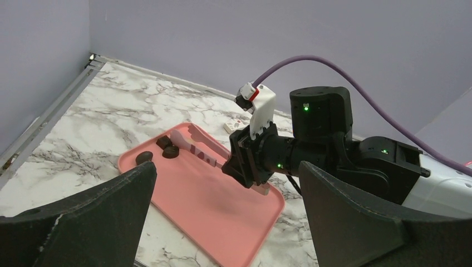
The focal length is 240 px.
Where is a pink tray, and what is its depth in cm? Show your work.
Position in the image: (225, 216)
Edge pixels: (139, 144), (264, 239)
Apparent span = sqrt((264 - 139)^2 + (239 - 144)^2) = 157 px
Real span ≈ 31.2 cm
Depth = focal length * real span / apparent span = 240 * 31.2 / 157 = 47.7 cm
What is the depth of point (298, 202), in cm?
56.1
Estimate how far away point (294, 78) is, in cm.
77.3
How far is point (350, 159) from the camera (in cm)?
29.2
